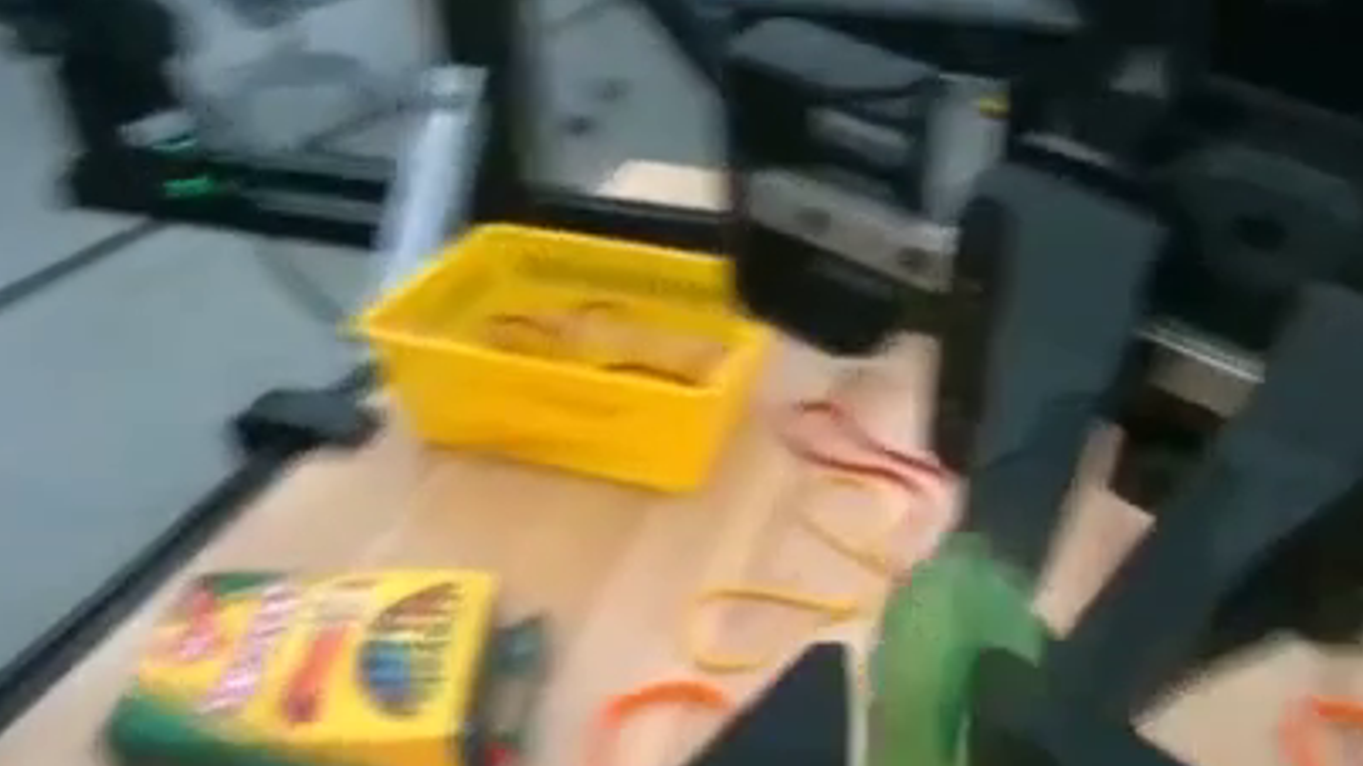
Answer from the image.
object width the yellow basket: 158mm
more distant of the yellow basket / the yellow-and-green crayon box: The yellow basket
